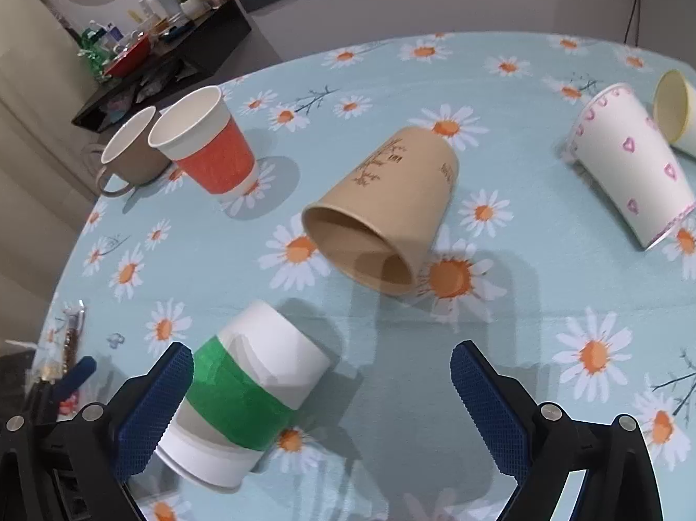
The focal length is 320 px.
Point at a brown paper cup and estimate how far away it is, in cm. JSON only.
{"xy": [375, 225], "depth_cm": 13.7}
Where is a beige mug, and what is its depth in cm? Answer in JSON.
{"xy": [129, 157], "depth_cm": 32.4}
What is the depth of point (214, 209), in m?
0.29
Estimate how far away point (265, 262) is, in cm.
23.7
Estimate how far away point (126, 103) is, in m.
0.83
